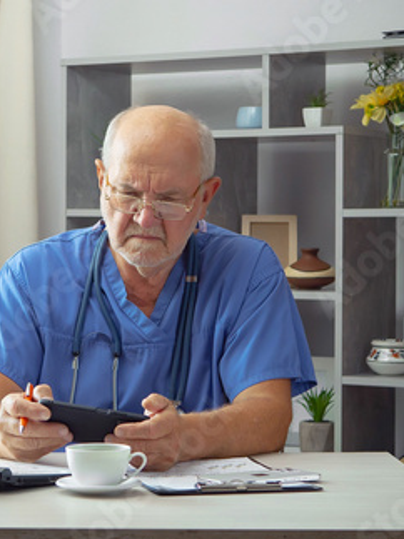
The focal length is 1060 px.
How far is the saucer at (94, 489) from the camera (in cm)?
146.7
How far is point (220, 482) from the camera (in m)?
1.51
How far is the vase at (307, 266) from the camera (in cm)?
307.6
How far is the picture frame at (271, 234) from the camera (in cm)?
326.0
